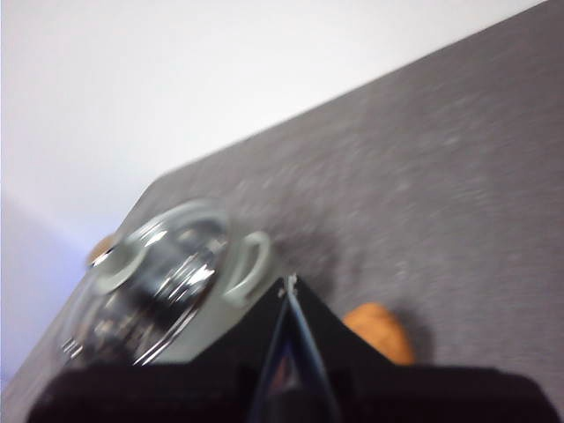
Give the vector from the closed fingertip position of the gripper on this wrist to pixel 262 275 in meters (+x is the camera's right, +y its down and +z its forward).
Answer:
(-0.024, 0.033, 0.222)

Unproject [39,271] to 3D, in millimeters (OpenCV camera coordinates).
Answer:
(-887, 219, 1417)

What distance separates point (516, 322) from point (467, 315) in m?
0.04

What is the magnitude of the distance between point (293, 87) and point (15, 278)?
117.0 cm

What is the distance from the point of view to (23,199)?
141.7 centimetres

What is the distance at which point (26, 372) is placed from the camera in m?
0.76

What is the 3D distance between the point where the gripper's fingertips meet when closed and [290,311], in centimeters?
2.3

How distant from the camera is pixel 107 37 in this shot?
0.86 metres

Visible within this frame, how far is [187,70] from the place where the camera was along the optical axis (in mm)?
870

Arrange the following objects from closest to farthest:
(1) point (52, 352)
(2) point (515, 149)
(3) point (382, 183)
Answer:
(2) point (515, 149) → (3) point (382, 183) → (1) point (52, 352)

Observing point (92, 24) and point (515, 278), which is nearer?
point (515, 278)

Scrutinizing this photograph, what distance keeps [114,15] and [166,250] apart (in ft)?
1.93

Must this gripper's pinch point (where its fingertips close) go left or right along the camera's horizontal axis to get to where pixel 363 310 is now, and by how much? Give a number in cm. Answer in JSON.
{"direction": "right", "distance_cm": 6.5}

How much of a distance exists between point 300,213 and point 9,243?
1232 mm

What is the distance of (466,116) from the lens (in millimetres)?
525

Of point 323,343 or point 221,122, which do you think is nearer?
point 323,343

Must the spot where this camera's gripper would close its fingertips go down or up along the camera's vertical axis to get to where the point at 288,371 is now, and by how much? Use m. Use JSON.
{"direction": "down", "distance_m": 0.030}

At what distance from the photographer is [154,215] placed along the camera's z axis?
0.94 metres

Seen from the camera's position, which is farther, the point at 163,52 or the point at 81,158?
the point at 81,158

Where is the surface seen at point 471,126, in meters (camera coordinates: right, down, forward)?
(0.232, -0.106, 0.506)

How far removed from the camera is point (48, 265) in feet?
4.75

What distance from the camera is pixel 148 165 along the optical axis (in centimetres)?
113.0

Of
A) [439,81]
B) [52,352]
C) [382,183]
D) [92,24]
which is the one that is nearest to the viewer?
[382,183]

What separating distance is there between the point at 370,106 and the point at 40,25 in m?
0.75

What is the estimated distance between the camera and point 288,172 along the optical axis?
0.71 metres

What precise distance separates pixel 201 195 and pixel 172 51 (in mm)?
309

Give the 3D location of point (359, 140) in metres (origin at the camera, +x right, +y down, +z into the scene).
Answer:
(0.114, -0.113, 0.641)
